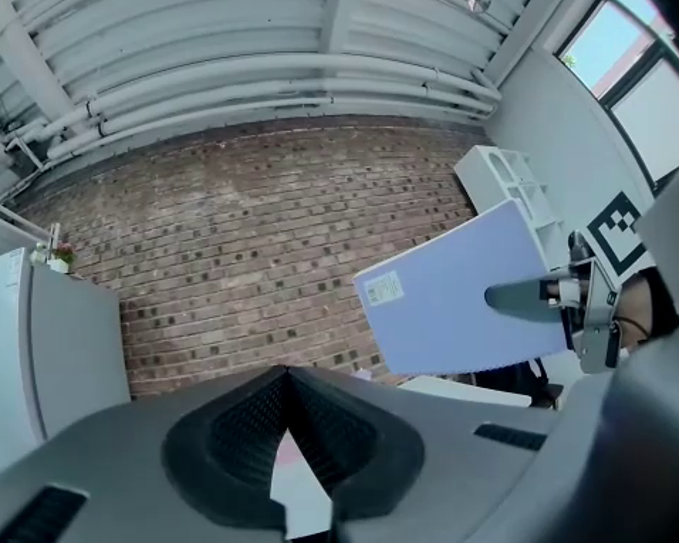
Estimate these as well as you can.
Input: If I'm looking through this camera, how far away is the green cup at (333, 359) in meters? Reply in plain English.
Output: I'd need a view that shows the green cup, and this one doesn't.
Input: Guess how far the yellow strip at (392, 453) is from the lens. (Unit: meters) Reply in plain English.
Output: I can't find the yellow strip in this picture.
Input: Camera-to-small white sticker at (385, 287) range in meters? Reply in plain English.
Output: That's 0.332 m.
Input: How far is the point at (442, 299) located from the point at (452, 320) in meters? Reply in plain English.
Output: About 0.032 m apart.
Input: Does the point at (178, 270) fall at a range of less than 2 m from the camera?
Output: yes
